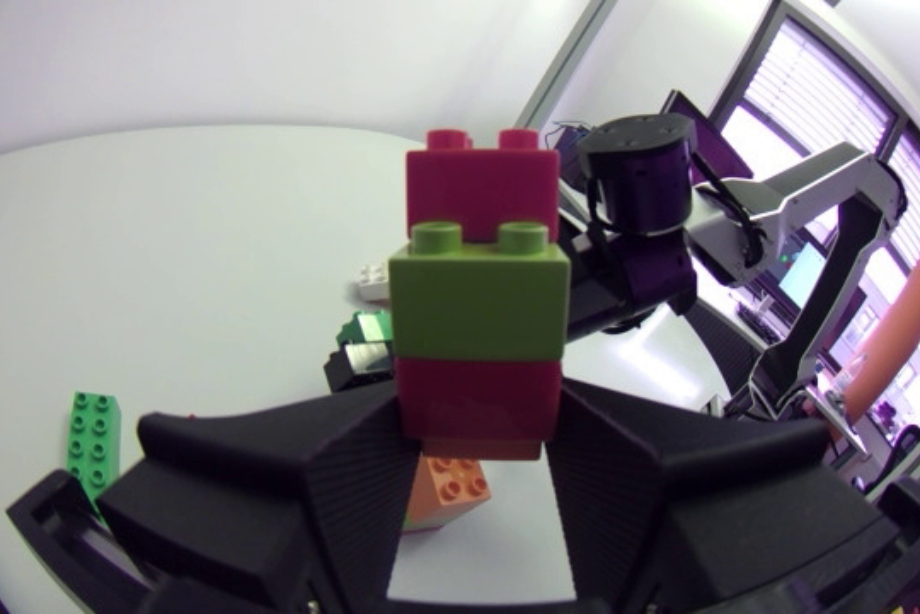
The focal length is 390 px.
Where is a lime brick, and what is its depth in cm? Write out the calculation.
Pixel: (477, 292)
Edge pixels: (391, 291), (568, 291)
Span in pixels = 568 - 391 = 177 px
True span ≈ 3.3 cm
Distance = focal length * true span / span in pixels = 390 * 3.3 / 177 = 7.3 cm
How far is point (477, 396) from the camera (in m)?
0.08
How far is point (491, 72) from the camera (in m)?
1.06
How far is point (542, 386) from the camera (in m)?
0.08
